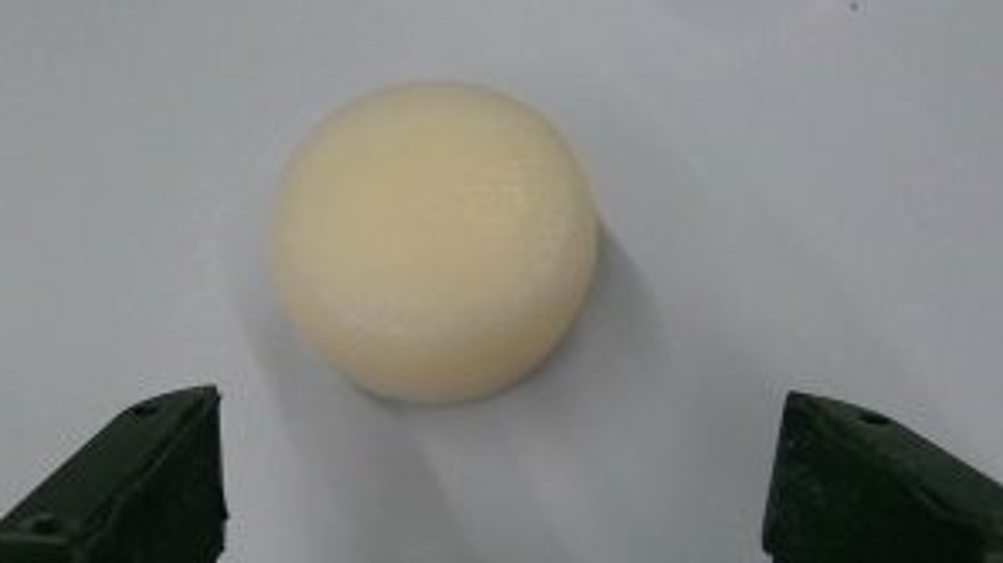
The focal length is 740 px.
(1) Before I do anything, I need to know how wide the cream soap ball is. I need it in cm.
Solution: 6.3
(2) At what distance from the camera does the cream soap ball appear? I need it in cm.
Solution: 13.6
